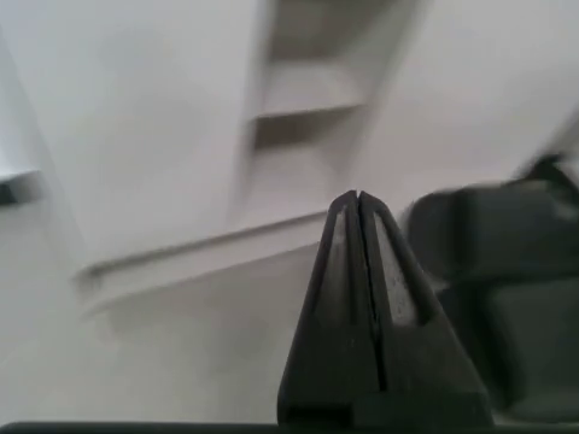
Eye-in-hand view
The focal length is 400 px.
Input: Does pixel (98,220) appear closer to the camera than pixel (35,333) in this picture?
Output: yes
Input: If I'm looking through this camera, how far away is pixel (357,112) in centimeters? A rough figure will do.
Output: 44cm
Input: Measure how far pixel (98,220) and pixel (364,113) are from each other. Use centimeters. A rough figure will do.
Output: 29cm
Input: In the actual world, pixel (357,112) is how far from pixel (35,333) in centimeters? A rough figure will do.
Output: 44cm
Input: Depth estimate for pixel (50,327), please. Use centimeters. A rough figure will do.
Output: 46cm
